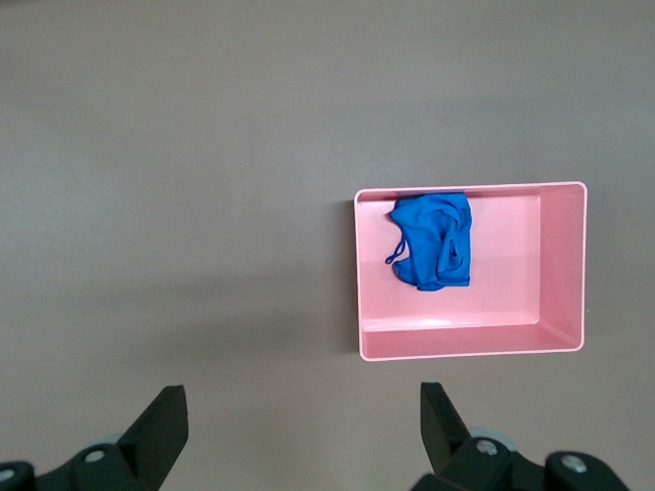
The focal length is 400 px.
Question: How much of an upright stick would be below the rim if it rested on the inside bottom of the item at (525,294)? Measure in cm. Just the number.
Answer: 8.9

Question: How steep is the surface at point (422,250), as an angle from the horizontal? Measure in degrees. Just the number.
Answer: 16

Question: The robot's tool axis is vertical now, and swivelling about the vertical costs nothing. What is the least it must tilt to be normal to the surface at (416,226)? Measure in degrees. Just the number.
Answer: 34

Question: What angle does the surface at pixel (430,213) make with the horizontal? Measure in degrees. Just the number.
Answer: 20

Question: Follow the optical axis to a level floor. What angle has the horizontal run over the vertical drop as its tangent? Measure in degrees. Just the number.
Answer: 6

